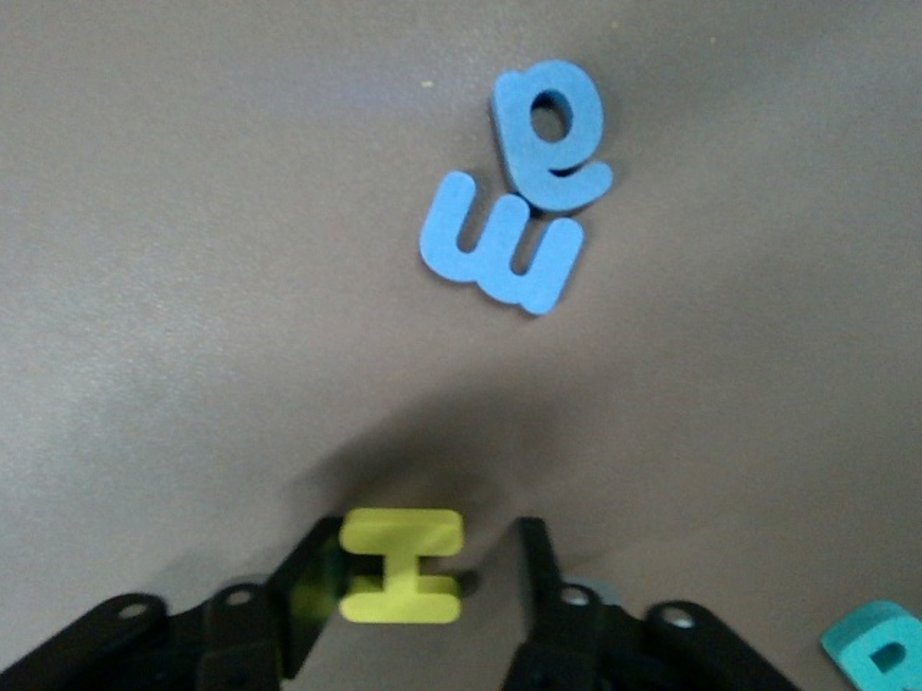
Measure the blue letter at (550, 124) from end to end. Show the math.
Real size: about 3.3 cm
Opposite edges: (537, 63), (569, 210)
Size in pixels = sqrt((569 - 537)^2 + (210 - 63)^2) = 150 px
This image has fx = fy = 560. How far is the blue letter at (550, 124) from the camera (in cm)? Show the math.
Distance from the camera = focal length * real size / size in pixels = 560 * 3.3 / 150 = 12.3 cm
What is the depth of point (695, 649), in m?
0.098
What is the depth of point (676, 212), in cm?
13.8
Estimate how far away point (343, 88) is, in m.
0.130
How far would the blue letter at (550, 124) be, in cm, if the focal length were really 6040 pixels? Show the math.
Distance from the camera = focal length * real size / size in pixels = 6040 * 3.3 / 150 = 132.9 cm
